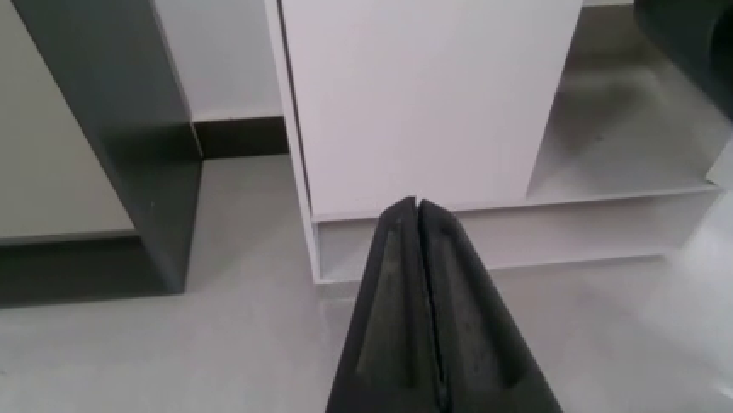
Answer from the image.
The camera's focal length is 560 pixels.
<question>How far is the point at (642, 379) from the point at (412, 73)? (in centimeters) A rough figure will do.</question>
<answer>Close to 39 cm.</answer>
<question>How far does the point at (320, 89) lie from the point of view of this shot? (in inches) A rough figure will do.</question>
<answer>Around 17 in.</answer>
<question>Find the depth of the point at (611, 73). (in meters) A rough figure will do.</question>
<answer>The depth is 0.66 m.</answer>
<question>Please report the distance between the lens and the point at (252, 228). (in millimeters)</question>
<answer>The depth is 673 mm.</answer>
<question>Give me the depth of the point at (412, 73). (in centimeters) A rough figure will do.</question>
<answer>About 42 cm from the camera.</answer>
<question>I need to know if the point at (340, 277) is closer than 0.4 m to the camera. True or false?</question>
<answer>False</answer>
